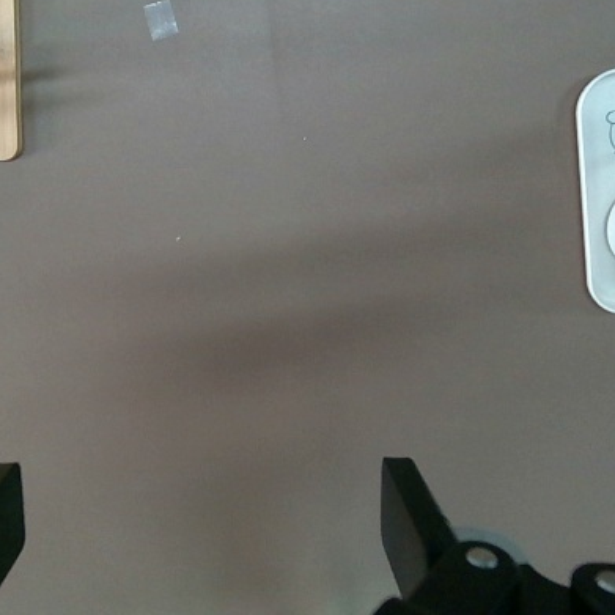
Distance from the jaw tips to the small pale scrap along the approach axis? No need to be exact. 382 millimeters.
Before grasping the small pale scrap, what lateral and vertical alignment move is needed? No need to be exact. 62 millimeters left / 227 millimeters up.
